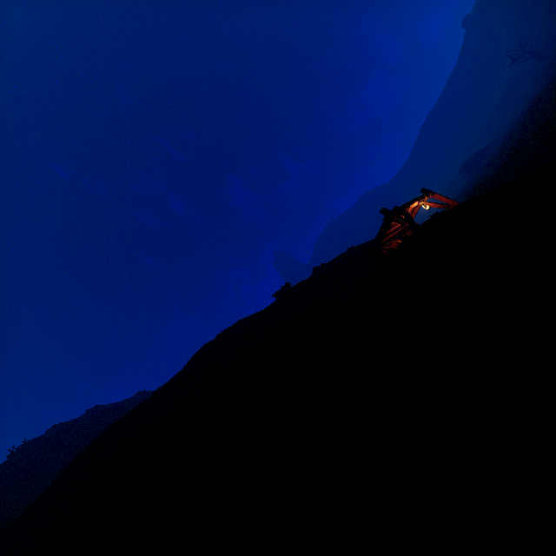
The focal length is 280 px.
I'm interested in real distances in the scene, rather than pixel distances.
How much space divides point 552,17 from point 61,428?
288ft

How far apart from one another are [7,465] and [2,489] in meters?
3.94

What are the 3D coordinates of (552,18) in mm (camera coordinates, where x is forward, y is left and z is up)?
(44094, -43474, 41131)

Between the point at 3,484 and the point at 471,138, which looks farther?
the point at 471,138

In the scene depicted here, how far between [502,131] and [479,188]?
4122cm

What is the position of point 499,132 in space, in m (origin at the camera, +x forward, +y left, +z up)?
(49.56, -39.57, 25.94)

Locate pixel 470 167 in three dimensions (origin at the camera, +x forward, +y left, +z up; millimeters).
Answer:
(50688, -35085, 20196)

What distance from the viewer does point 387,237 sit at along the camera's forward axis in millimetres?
13852

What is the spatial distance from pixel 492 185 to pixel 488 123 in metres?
59.7

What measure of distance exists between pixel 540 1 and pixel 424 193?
6505 cm

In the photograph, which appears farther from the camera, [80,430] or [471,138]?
[471,138]

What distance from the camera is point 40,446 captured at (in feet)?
84.3

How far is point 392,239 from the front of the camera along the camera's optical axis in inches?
593

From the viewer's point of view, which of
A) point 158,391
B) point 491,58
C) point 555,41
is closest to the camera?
point 158,391

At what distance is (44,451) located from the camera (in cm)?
2483

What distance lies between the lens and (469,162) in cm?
5044

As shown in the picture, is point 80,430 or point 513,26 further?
point 513,26

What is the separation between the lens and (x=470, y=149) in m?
65.8

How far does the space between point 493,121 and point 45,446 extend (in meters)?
87.8

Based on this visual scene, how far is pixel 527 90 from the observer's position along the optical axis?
48.9 meters

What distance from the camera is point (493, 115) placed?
59500mm

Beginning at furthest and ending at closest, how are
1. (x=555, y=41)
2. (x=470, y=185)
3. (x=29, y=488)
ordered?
1. (x=555, y=41)
2. (x=470, y=185)
3. (x=29, y=488)

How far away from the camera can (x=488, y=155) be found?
4466cm
